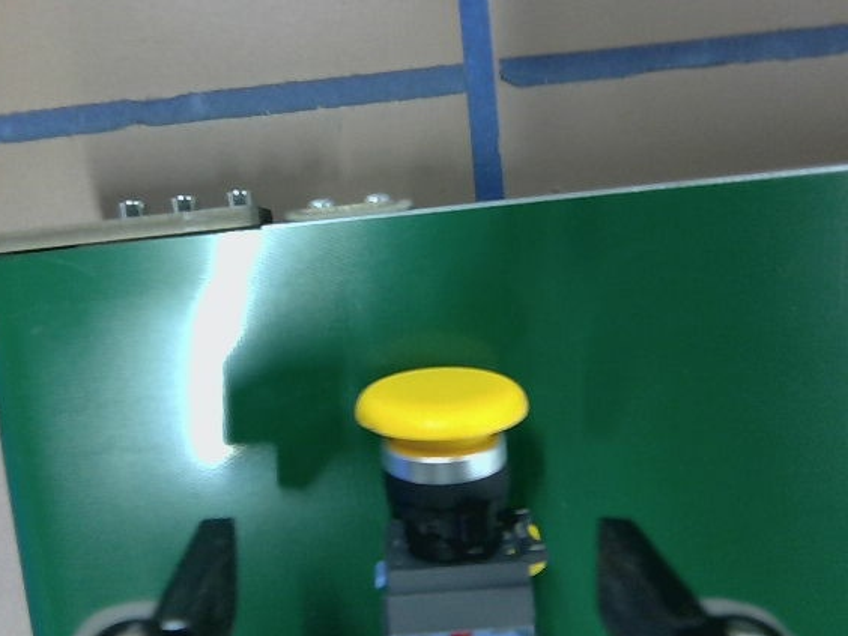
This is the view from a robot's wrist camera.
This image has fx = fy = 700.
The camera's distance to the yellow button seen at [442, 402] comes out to 0.17m.
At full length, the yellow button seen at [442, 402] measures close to 0.04m.
